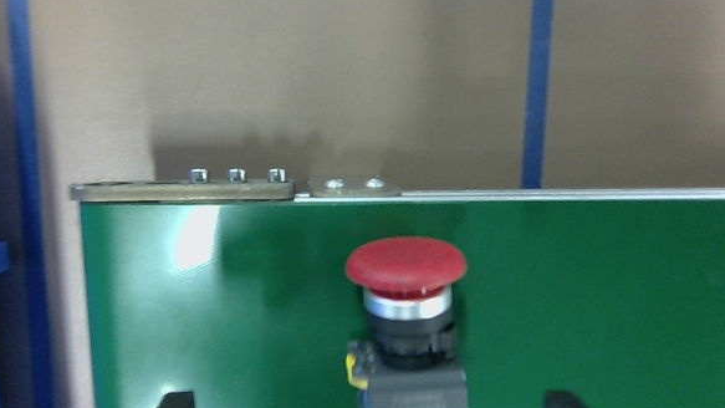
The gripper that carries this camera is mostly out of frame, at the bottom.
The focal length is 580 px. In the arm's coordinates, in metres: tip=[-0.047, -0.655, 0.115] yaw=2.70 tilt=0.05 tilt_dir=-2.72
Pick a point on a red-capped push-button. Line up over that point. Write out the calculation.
Red-capped push-button: at (410, 268)
Spot straight below the gripper: (360, 340)
Error right in the picture ≈ 0.017 m
Error up in the picture ≈ 0.030 m
Picture right, in the arm's axes = (cos(yaw), sin(yaw)) = (cos(2.70), sin(2.70)) = (-0.904, 0.427)
Picture up, in the arm's axes = (-sin(yaw), cos(yaw)) = (-0.427, -0.904)
Move = error right * picture right + error up * picture up = 0.017 * (-0.904, 0.427) + 0.030 * (-0.427, -0.904) = (-0.028, -0.020) m
Goal = tip + move = (-0.047, -0.655) + (-0.028, -0.020) = (-0.075, -0.675) m
Length of the move = sqrt((-0.028)^2 + (-0.020)^2) = 0.034 m
Already lined up (within 0.02 m)? 0.034 >= 0.02, so no
